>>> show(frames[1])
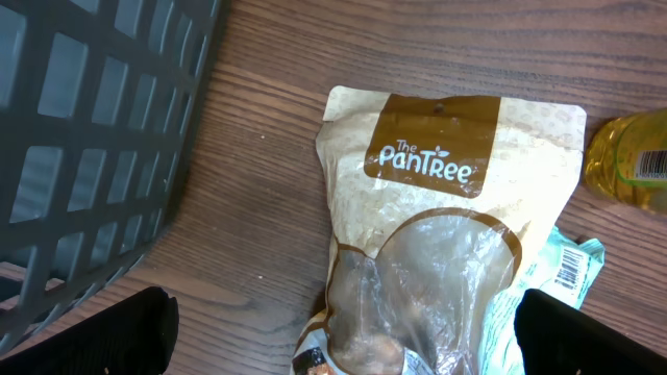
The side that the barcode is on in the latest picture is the right.
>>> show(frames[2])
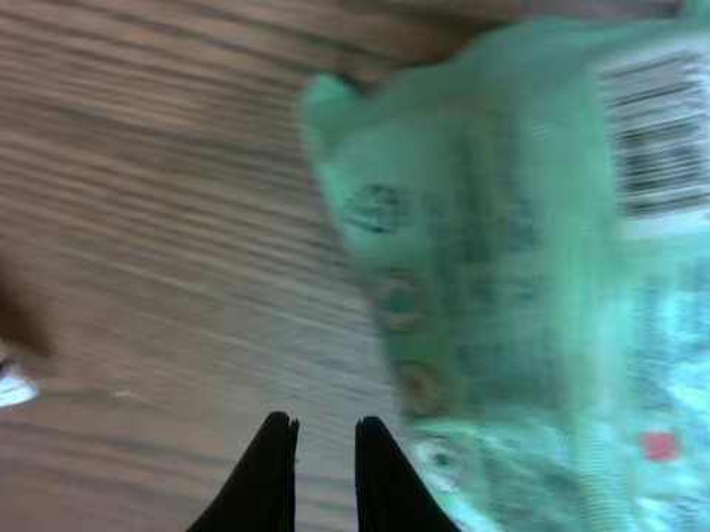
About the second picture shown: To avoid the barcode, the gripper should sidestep left.
